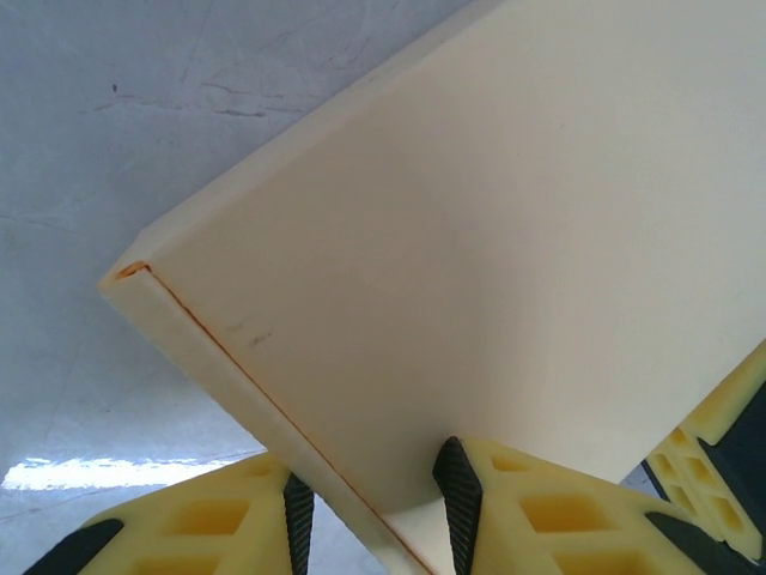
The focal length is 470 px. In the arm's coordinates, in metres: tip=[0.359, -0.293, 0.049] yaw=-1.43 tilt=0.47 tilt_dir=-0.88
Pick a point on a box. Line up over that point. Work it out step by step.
Box: at (479, 241)
Going straight down, the gripper lands at: (380, 467)
Gap right in the picture ≈ 0.016 m
Gap up in the picture ≈ 0.045 m
Picture right, in the arm's axes = (cos(yaw), sin(yaw)) = (cos(-1.43), sin(-1.43)) = (0.140, -0.990)
Picture up, in the arm's axes = (-sin(yaw), cos(yaw)) = (0.990, 0.140)
Move = gap right · picture right + gap up · picture up = 0.016 · (0.140, -0.990) + 0.045 · (0.990, 0.140) = (0.047, -0.010) m
New position = tip + move = (0.359, -0.293) + (0.047, -0.010) = (0.406, -0.303) m
Length of the move = √(0.047² + (-0.010)²) = 0.048 m
Lined up before moving (within 0.02 m)? 0.048 ≥ 0.02, so no
